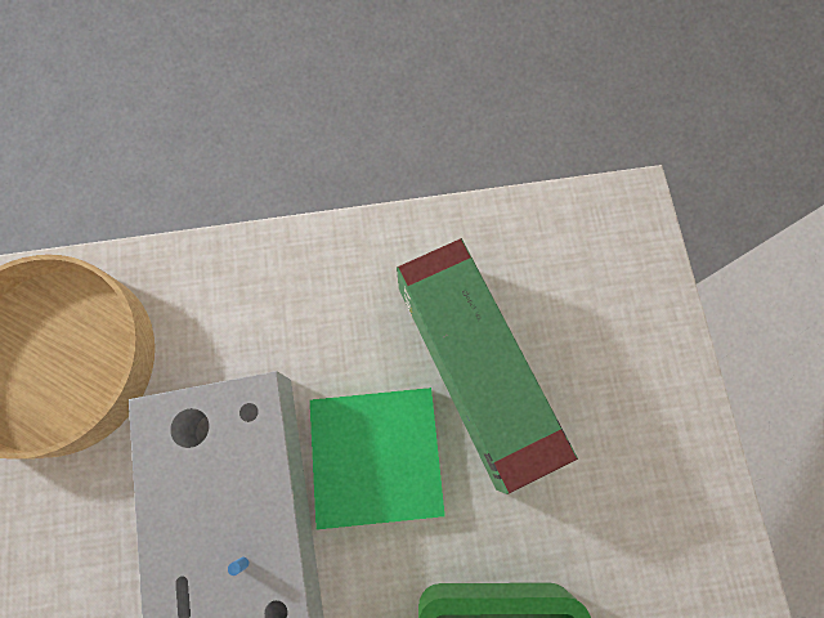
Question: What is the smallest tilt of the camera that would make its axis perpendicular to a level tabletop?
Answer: 15°.

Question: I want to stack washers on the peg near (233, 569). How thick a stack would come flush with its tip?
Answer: 14 mm.

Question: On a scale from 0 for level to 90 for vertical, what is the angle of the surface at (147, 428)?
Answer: 0°.

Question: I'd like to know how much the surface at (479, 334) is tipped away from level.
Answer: 0°.

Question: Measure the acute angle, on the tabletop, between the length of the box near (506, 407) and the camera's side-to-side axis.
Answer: 65°.

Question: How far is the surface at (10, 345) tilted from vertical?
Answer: 90°.

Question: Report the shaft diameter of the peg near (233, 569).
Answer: 6 mm.

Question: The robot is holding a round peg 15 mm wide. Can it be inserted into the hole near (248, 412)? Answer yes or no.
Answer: No.

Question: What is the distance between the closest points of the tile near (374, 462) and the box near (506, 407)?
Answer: 9 mm.

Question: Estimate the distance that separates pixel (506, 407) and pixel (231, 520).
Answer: 149 mm.

